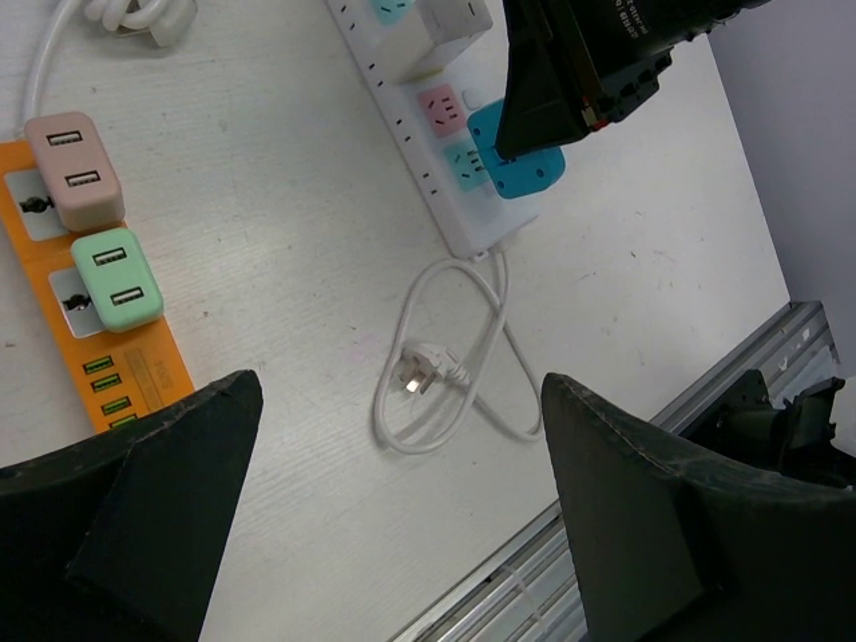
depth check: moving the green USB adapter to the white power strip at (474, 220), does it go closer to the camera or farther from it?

farther

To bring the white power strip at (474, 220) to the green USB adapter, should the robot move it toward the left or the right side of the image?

left

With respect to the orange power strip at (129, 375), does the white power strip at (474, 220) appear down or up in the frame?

up

